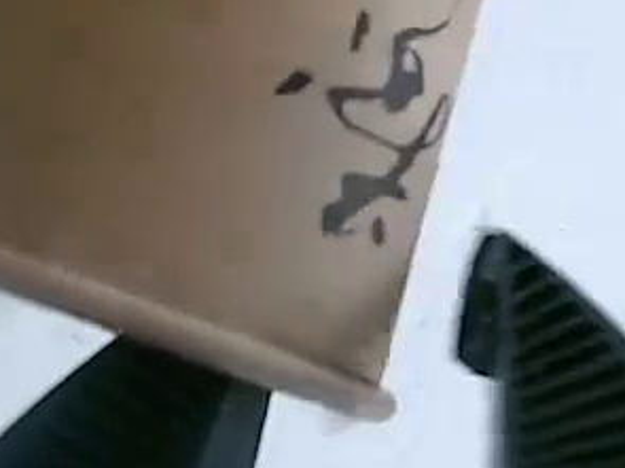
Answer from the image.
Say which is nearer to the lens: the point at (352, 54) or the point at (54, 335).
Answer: point at (352, 54)
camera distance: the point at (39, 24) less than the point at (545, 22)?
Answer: yes
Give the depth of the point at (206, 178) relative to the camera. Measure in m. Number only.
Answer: 0.095
